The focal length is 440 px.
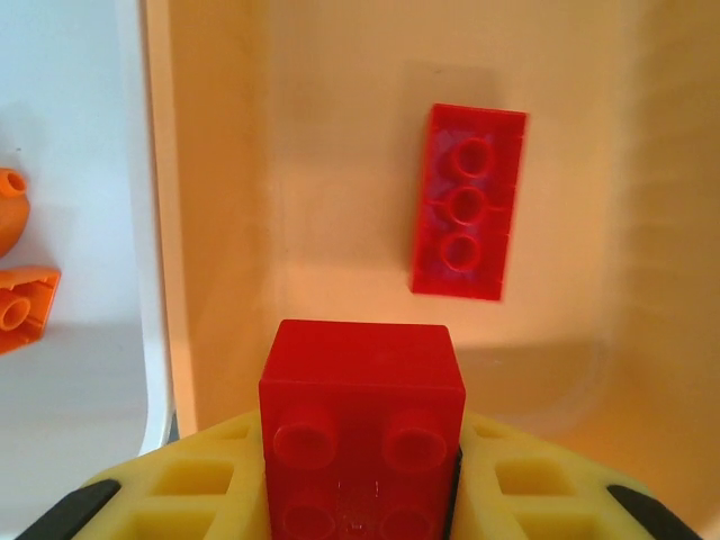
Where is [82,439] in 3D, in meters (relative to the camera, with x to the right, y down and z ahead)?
(-0.119, 0.074, 0.192)

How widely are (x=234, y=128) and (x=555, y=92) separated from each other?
0.116 m

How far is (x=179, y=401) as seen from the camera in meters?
0.118

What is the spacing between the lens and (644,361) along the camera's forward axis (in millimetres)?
163

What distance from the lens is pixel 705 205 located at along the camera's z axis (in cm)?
14.0

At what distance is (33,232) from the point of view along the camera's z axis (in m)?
0.176

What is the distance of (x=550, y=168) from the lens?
6.53 inches

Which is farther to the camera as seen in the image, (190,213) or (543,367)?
(543,367)

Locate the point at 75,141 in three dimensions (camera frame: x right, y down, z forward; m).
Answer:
(-0.108, -0.050, 0.170)

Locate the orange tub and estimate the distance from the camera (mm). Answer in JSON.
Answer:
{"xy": [326, 146], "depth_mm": 167}

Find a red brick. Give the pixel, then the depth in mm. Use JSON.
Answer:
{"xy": [360, 416], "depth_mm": 67}

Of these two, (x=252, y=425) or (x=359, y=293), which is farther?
(x=359, y=293)

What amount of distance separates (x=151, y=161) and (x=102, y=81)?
8.5 centimetres

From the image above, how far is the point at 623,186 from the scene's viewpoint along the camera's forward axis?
0.165 meters

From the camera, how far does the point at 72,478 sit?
0.195m

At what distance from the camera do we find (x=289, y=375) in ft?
0.218

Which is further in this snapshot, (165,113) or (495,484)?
(165,113)

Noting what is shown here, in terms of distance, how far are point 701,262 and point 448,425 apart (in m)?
0.125

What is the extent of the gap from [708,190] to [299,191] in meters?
0.137
